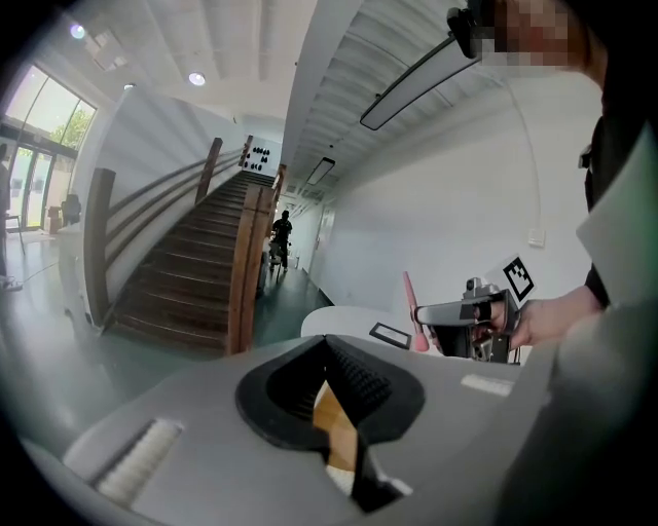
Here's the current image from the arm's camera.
> How far away from the viewer does the surface at (262, 157) sit?
about 579 cm
> How distant is the surface at (323, 179) from the surface at (373, 305)?
about 309 cm
> Which lies at a shorter distance from the camera: the surface at (246, 314) or the surface at (217, 200)?
the surface at (246, 314)
> I'm checking: the surface at (436, 253) further than 200 cm from the camera? Yes or no?
no
> As seen in the photo, which lies farther from the camera: the surface at (246, 315) or the surface at (373, 305)?
the surface at (373, 305)
> distance from camera to the surface at (323, 179)?
about 345 cm
> What's the spatial distance between the surface at (262, 157) and the surface at (246, 315)?
about 724 cm
